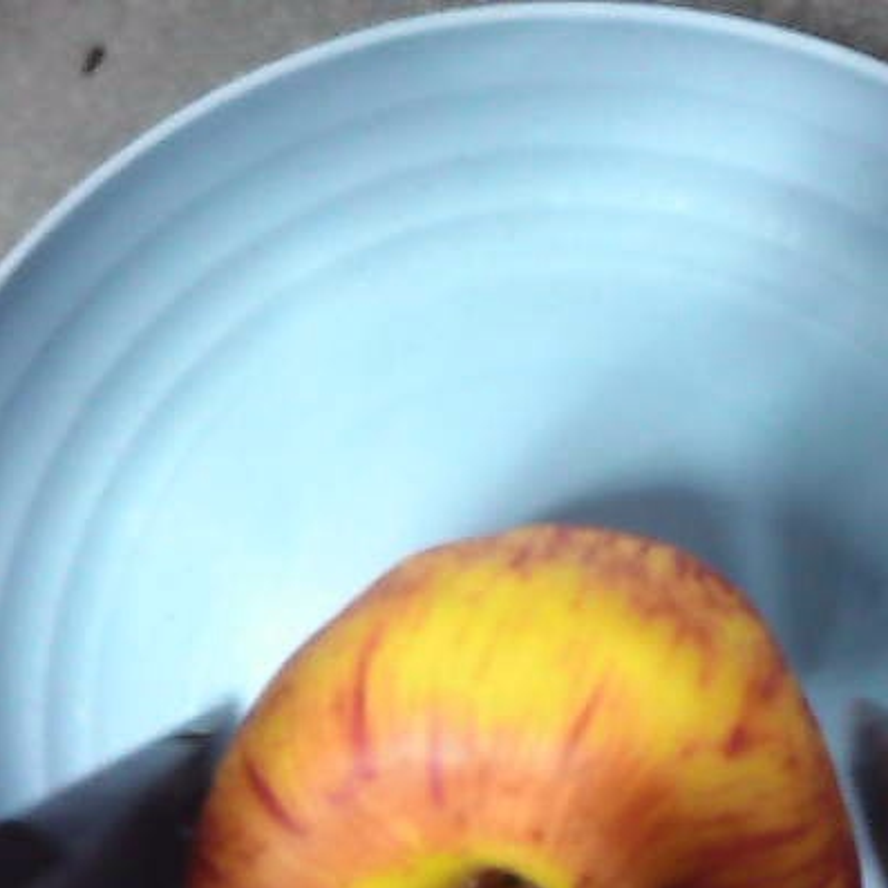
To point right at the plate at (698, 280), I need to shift 2cm right and 5cm up.
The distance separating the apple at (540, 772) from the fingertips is 5cm.
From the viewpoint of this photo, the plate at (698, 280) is 14cm away.
